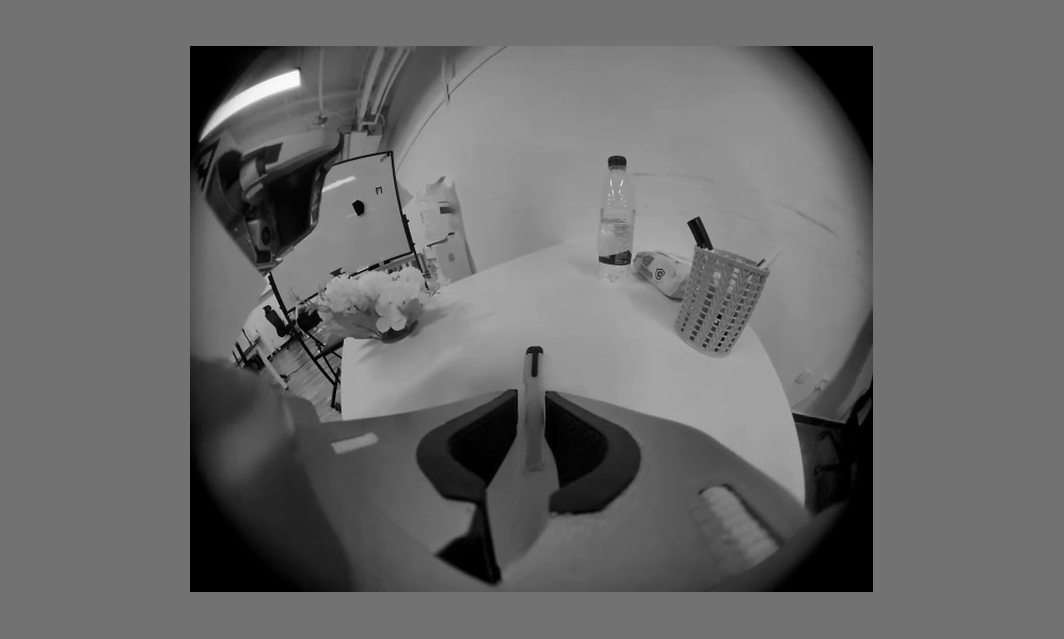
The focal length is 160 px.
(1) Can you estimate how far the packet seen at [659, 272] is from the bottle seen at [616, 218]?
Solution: 12.0 cm.
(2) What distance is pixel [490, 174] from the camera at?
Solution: 79.0 cm.
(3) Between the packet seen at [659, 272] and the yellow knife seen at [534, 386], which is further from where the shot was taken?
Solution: The packet.
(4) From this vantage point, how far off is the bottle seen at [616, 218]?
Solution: 23.0 cm.
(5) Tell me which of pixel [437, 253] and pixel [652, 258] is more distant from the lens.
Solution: Pixel [437, 253].
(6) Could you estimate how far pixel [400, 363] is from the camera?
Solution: 16.0 cm.
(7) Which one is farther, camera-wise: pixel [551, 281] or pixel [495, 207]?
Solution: Pixel [495, 207].
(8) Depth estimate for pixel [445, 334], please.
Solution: 20.3 cm.
